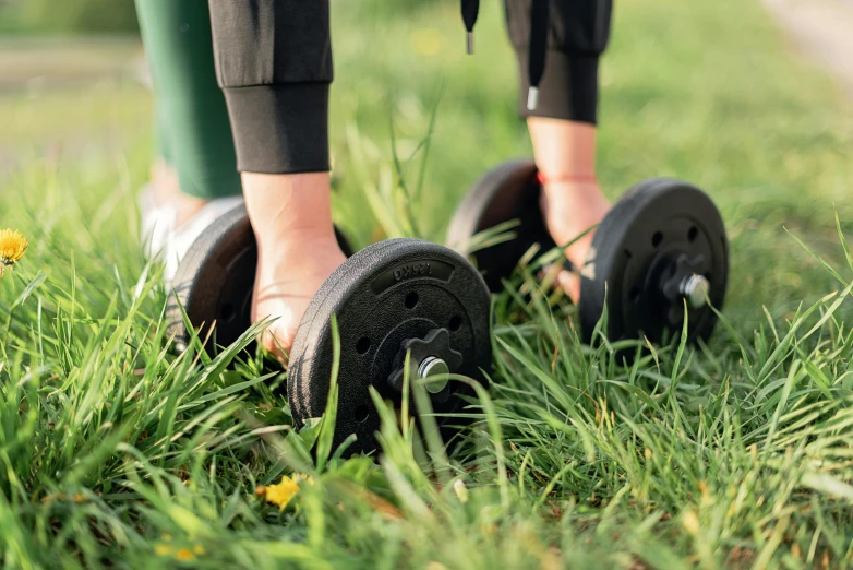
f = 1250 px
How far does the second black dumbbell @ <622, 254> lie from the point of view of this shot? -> roughly 1082mm
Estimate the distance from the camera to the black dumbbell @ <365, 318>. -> roughly 944mm
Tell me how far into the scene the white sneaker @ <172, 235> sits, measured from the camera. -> roughly 1156mm
